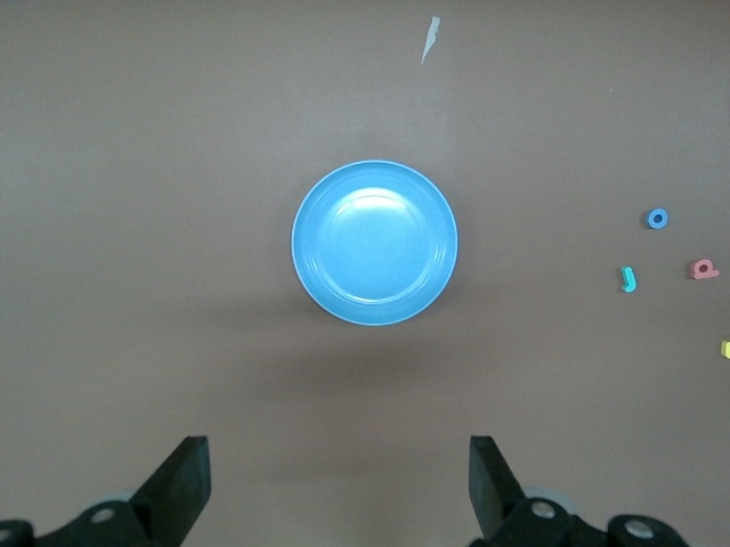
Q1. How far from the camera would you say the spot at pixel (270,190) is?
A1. About 53.6 cm

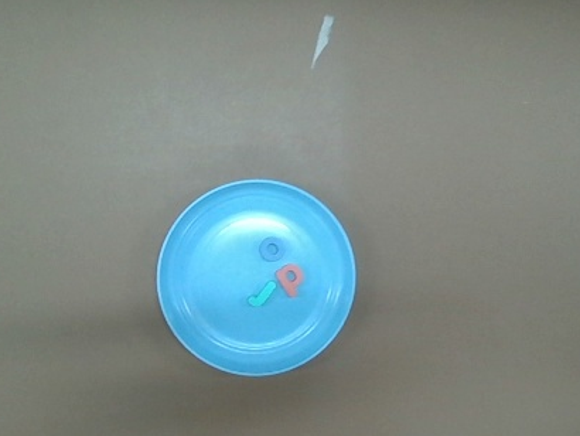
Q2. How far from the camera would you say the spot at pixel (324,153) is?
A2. About 57.5 cm

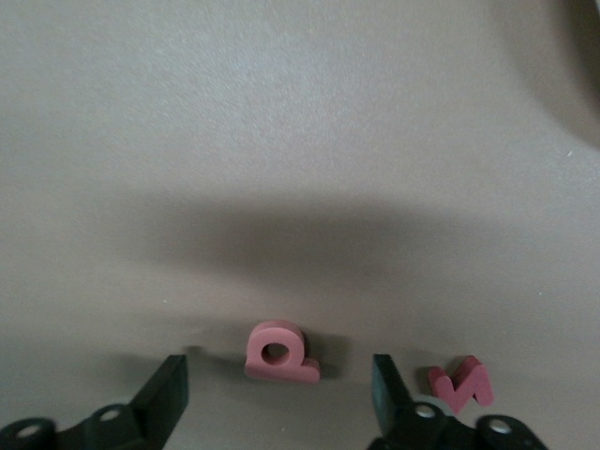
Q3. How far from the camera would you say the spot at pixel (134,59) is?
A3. About 13.5 cm

